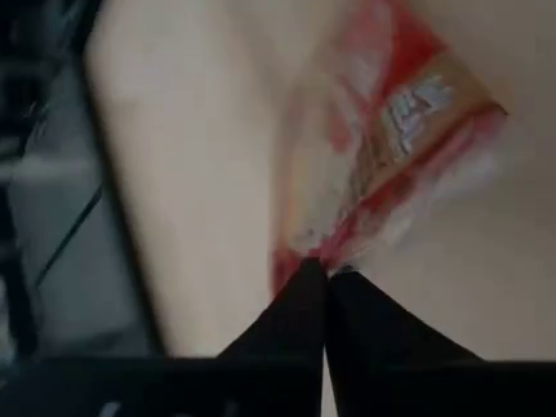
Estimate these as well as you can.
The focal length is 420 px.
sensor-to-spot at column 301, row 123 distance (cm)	24
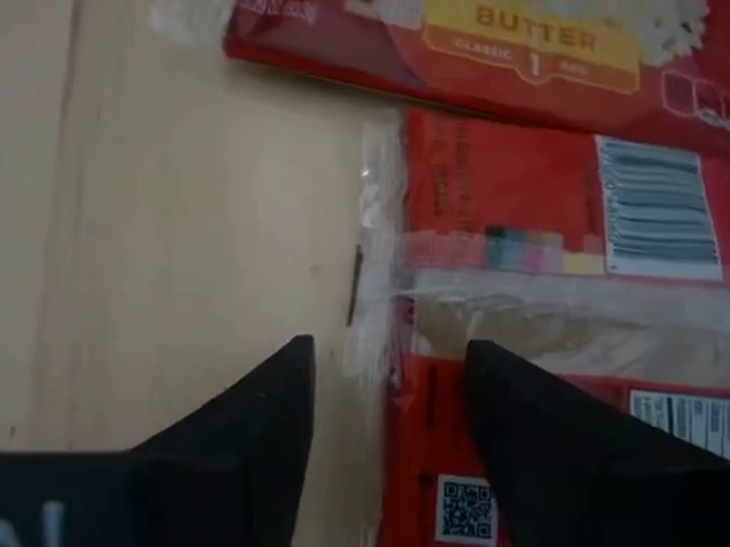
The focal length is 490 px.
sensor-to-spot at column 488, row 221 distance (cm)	12
